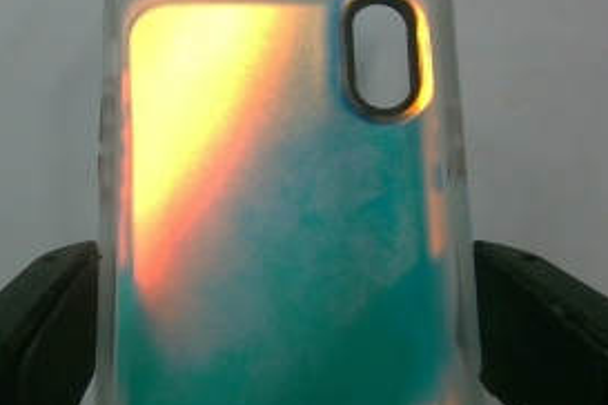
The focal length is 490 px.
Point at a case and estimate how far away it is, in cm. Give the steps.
Position in the image: (281, 263)
Edge pixels: (101, 240), (471, 240)
Span in the image = 471 - 101 = 370 px
Real span ≈ 6.5 cm
Distance from the camera = focal length × real span / span in the image = 490 × 6.5 / 370 = 8.6 cm
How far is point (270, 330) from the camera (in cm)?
8.3
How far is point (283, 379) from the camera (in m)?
0.08
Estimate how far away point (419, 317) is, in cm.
8.2
